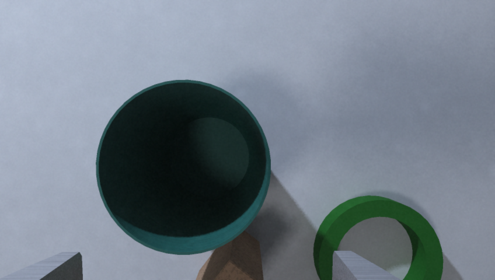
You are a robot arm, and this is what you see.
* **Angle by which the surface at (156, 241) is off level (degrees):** 90°
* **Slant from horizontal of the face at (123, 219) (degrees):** 90°
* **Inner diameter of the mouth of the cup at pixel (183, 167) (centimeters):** 9.1 cm
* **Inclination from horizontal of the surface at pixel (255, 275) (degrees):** 90°
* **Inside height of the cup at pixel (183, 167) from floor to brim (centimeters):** 12.0 cm
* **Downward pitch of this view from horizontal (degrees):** 90°
